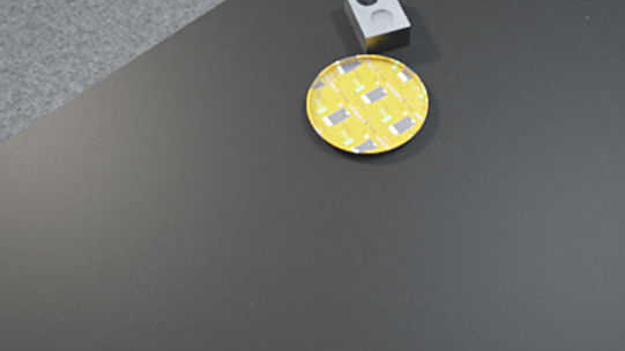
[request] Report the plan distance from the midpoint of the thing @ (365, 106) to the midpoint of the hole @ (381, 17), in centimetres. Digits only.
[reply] 10.5
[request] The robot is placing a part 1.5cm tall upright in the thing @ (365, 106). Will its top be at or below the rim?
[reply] No
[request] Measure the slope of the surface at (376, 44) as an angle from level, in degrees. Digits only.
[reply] 90
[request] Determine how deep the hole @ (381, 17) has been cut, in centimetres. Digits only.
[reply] 0.3
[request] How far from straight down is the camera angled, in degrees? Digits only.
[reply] 31
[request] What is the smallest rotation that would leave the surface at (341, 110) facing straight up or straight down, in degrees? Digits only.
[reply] 0
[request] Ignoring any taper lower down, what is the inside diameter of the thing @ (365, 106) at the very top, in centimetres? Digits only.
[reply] 12.8
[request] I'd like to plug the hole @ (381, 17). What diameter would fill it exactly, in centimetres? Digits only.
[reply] 2.7
